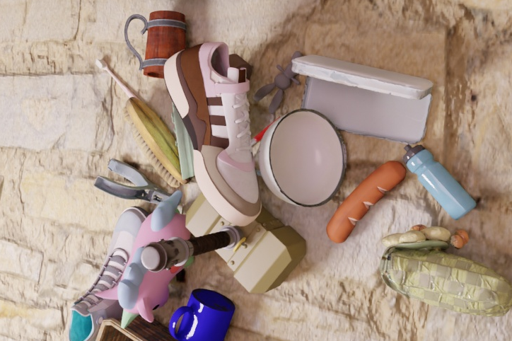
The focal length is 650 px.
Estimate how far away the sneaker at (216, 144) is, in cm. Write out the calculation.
Edges: (196, 44), (252, 222)
Real span across the line of sight ≈ 28.5 cm
Span in pixels = √((252 - 196)² + (222 - 44)²) = 187 px
Depth = focal length · real span / span in pixels = 650 · 28.5 / 187 = 99.1 cm
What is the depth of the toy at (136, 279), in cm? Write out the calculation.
Edges: (185, 216), (121, 326)
Real span across the line of sight ≈ 22.1 cm
Span in pixels = √((185 - 121)² + (326 - 216)²) = 127 px
Depth = focal length · real span / span in pixels = 650 · 22.1 / 127 = 113.1 cm
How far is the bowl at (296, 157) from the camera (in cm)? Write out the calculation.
Edges: (301, 108), (301, 206)
Real span across the line of sight ≈ 15.5 cm
Span in pixels = 206 - 108 = 98 px
Depth = focal length · real span / span in pixels = 650 · 15.5 / 98 = 102.8 cm
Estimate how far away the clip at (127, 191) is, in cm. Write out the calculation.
Edges: (107, 164), (169, 195)
Real span across the line of sight ≈ 12.9 cm
Span in pixels = √((169 - 107)² + (195 - 164)²) = 69 px
Depth = focal length · real span / span in pixels = 650 · 12.9 / 69 = 121.5 cm
